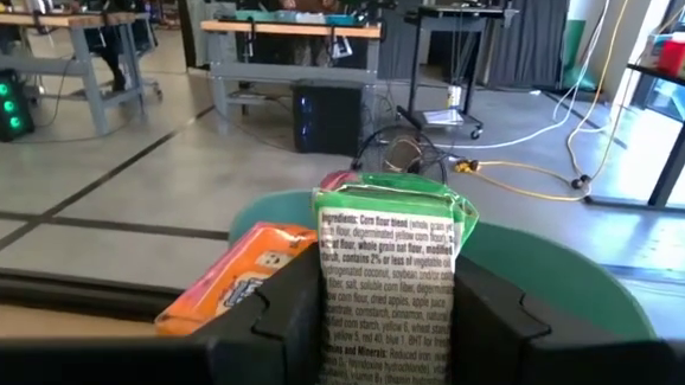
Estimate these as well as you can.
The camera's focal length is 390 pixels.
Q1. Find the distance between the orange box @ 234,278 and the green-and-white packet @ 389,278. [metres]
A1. 0.078

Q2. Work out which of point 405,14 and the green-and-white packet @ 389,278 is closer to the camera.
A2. green-and-white packet @ 389,278

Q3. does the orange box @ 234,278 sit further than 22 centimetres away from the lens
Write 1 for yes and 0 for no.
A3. 0

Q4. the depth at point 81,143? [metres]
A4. 2.819

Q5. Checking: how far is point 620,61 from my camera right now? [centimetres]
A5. 422.4

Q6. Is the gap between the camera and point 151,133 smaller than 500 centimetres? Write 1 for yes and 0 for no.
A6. 1

